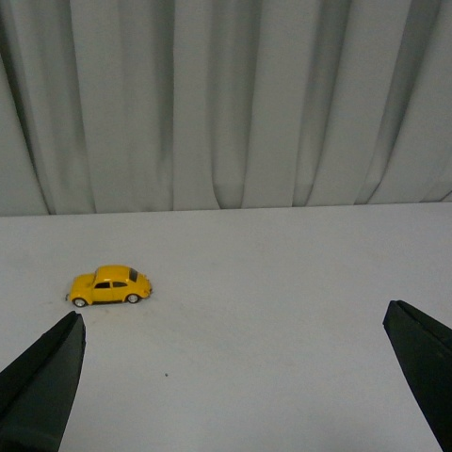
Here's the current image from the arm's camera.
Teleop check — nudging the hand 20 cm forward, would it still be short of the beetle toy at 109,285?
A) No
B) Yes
B)
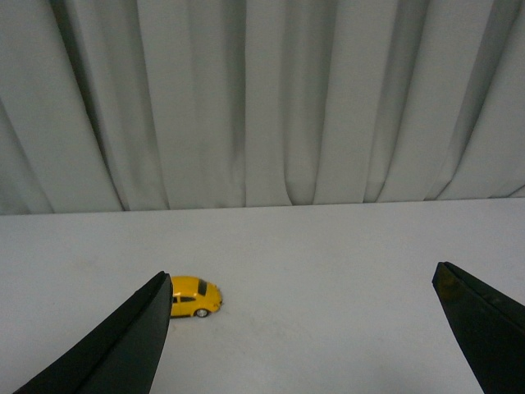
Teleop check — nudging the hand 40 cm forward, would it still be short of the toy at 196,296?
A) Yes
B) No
B)
